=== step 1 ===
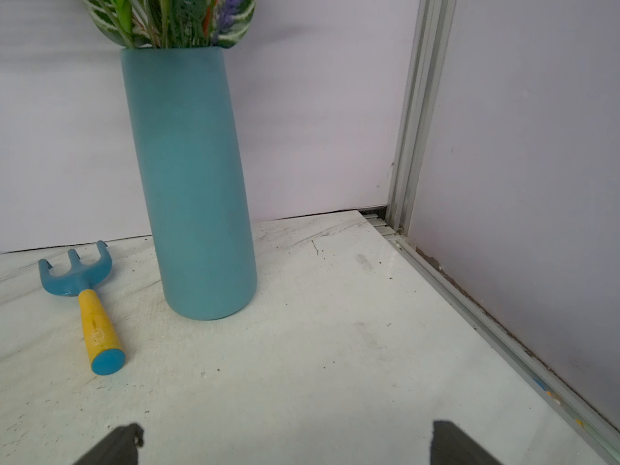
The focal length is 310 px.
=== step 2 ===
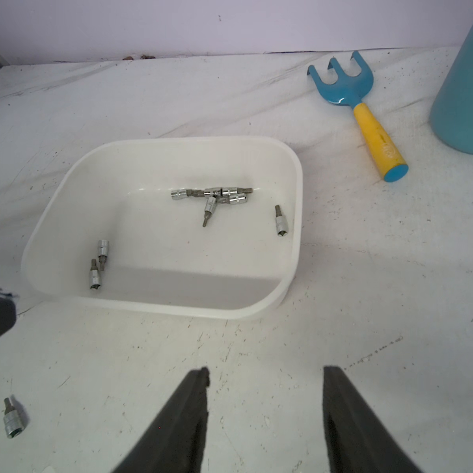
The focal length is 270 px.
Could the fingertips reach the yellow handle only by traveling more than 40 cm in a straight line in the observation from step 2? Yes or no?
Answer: no
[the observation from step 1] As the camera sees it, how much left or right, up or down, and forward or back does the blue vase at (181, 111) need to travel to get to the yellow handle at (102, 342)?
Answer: left: 7.9 cm, down: 16.0 cm, forward: 4.2 cm
